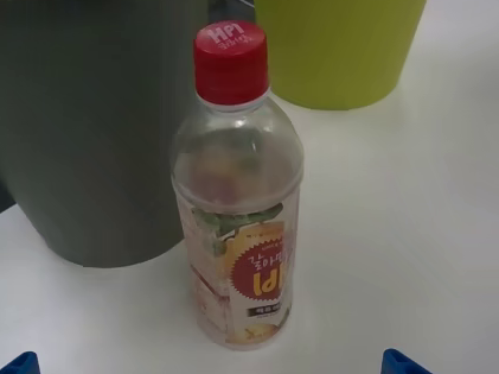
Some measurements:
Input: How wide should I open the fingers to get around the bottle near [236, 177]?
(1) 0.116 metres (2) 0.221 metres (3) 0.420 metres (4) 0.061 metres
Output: (4)
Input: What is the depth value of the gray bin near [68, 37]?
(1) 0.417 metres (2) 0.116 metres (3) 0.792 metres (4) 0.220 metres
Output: (4)
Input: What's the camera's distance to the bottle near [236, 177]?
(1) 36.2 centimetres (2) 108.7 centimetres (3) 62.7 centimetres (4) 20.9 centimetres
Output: (4)
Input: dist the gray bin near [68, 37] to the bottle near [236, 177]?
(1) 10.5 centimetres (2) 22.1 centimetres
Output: (1)
